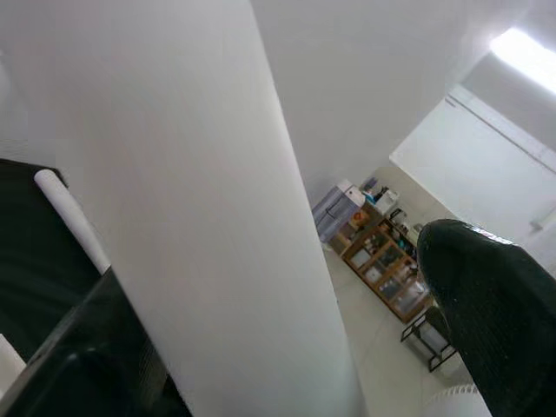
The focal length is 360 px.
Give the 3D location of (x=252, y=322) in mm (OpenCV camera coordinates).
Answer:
(-5, 18, 56)

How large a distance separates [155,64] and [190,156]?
1.4 centimetres

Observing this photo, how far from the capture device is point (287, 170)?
0.200 ft

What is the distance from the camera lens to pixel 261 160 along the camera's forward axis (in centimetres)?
5.8

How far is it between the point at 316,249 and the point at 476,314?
3.8cm

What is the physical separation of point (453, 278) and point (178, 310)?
0.200 feet

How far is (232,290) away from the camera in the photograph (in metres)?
0.055

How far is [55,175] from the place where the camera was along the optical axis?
1.869 ft

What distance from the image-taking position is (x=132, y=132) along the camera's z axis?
5.2 cm

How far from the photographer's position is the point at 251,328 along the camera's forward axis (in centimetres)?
5.6

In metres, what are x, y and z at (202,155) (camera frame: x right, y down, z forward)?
(-0.012, -0.008, 0.054)

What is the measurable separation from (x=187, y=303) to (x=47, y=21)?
45 millimetres

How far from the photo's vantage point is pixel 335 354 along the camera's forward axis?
0.208 ft

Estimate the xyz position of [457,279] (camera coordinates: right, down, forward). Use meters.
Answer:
(0.040, 0.016, 0.080)

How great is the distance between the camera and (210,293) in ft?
0.181

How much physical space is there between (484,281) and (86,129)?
3.01 inches

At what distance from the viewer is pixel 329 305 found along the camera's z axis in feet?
0.213
